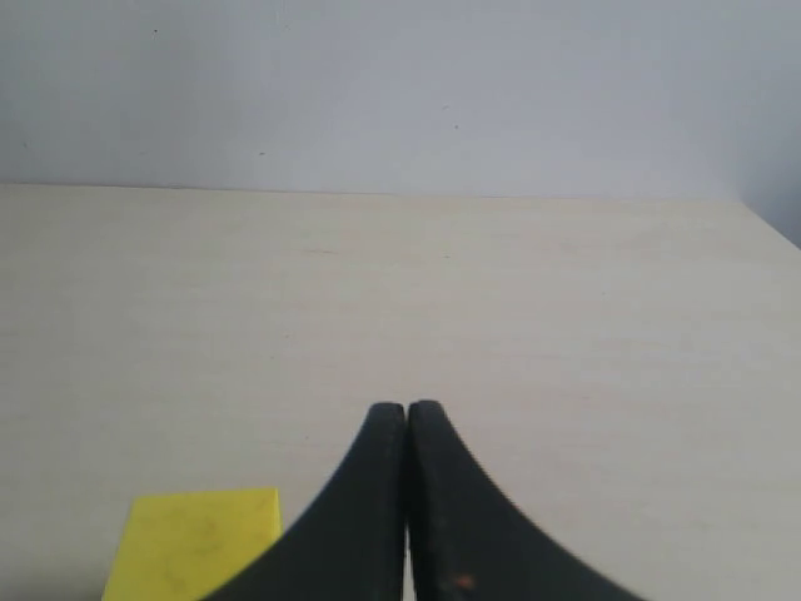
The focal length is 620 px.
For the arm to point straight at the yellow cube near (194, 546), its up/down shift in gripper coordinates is 8.8 cm down.
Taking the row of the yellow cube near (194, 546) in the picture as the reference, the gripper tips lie above it.
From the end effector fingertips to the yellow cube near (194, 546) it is 13.1 cm.
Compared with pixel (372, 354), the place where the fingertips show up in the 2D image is lower.
